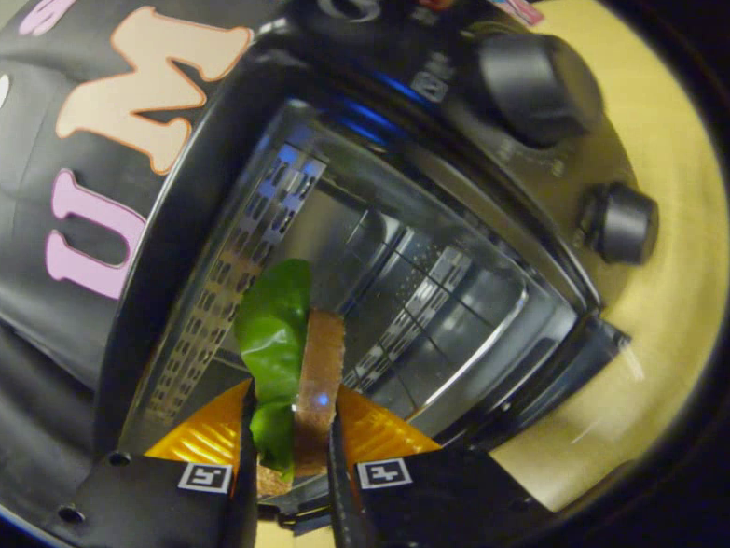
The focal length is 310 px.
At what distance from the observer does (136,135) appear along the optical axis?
0.394m

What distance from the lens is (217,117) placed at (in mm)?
59

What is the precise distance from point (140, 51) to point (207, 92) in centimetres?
20.1

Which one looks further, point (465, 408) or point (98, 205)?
point (98, 205)

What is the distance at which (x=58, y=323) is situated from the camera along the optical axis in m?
0.495

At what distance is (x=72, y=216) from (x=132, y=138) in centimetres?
25.0

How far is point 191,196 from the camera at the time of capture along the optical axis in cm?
6.8

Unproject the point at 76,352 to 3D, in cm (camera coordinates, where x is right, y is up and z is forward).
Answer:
(-78.1, -27.6, 54.2)

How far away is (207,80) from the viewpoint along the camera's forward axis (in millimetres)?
391

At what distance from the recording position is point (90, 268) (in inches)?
19.00

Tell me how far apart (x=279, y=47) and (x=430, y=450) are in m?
0.135

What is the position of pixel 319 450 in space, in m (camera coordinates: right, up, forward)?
(-0.012, -0.072, 0.091)

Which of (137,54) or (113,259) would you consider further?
(113,259)

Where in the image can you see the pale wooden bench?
[676,288]

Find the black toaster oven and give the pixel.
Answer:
(396,222)

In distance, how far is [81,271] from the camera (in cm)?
47.6

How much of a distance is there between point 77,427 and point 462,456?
92.1cm

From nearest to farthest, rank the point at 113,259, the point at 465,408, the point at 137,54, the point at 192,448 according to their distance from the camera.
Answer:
the point at 192,448, the point at 465,408, the point at 137,54, the point at 113,259

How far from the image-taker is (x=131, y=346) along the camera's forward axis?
7.9cm
